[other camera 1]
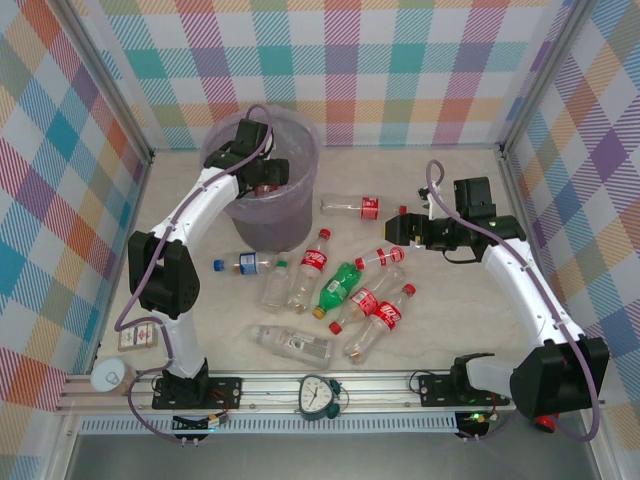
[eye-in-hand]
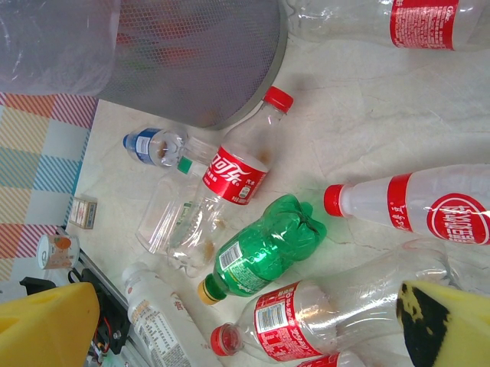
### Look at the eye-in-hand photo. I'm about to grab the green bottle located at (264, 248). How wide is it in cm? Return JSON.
{"result_cm": 5.8}

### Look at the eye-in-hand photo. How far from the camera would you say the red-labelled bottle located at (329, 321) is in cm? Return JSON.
{"result_cm": 23.9}

